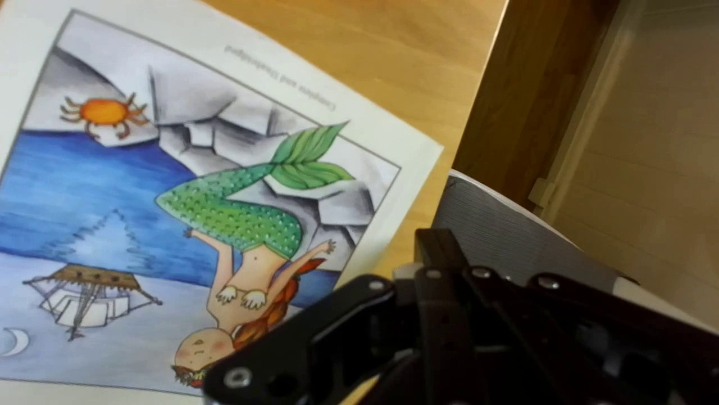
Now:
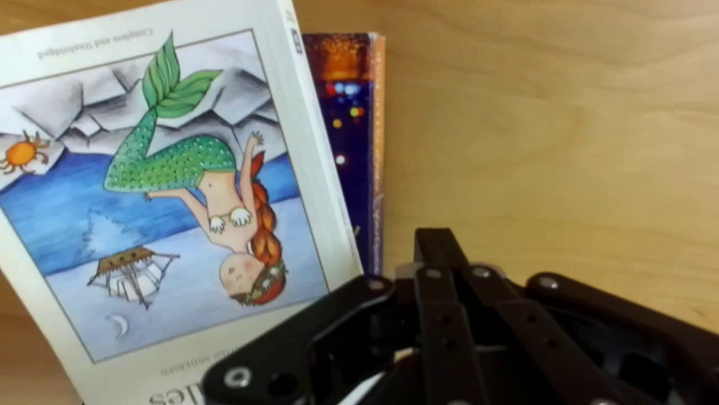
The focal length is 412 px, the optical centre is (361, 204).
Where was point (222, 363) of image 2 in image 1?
on the gripper
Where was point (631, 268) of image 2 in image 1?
hidden
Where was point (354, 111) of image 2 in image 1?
out of view
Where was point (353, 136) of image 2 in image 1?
out of view
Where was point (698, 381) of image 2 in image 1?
on the gripper
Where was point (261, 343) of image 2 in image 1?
on the gripper
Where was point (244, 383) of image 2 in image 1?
on the gripper
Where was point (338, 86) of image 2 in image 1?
out of view
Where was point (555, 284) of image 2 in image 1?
on the gripper
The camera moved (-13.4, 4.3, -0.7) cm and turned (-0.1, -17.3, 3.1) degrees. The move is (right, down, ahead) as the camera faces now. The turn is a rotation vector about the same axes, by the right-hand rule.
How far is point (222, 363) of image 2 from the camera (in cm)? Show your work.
Match in image 1: it moves with the camera, so can't triangulate
Depth by eye ≈ 8.9 cm
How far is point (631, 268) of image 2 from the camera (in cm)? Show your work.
Match in image 1: hidden, so can't triangulate
Depth by eye ≈ 22.9 cm
